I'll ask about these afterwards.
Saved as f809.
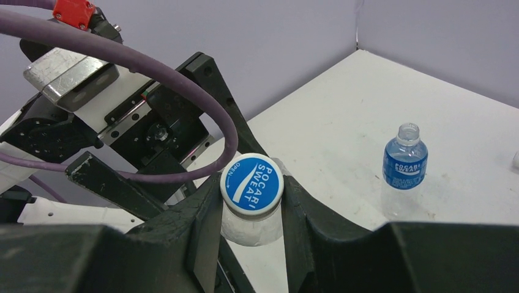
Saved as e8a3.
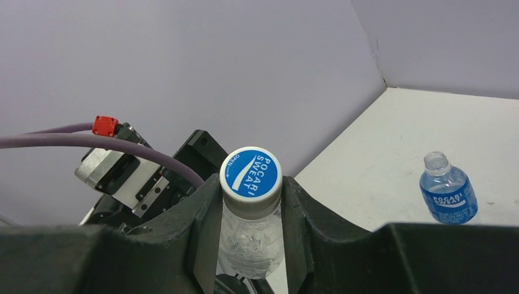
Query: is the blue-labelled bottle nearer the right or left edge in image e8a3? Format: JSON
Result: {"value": "right"}
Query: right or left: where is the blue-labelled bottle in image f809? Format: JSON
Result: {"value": "right"}
